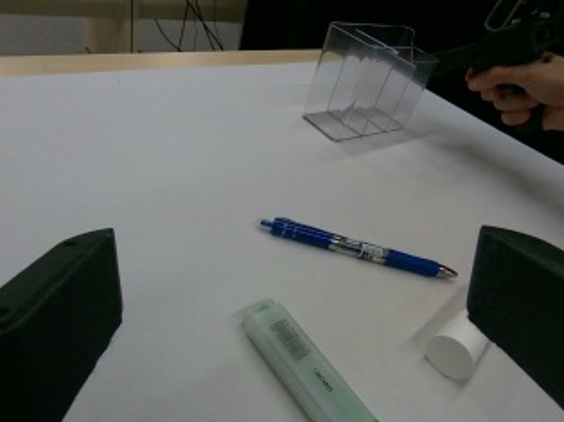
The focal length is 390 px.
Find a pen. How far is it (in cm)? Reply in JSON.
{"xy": [354, 248], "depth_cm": 28.1}
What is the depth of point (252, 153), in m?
0.36
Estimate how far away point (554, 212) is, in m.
0.41
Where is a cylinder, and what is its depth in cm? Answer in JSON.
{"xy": [457, 351], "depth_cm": 21.3}
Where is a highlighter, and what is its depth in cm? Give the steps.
Position in the image: (309, 369)
Opposite edges: (287, 391), (326, 359)
Size in the image = sqrt((326 - 287)^2 + (391 - 359)^2) = 50 px
True size: about 2.5 cm
Depth = focal length * true size / size in the image = 390 * 2.5 / 50 = 19.5 cm
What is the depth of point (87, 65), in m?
0.46
